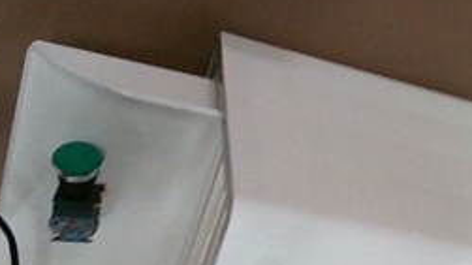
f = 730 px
Prompt: Splitting the image down the middle, would the left piece hold less or more of the button at column 76, row 185 than the right piece?
Response: more

Prompt: In a selfie-style mirrored version of this photo, is the button at column 76, row 185 on the right side?
Response: yes

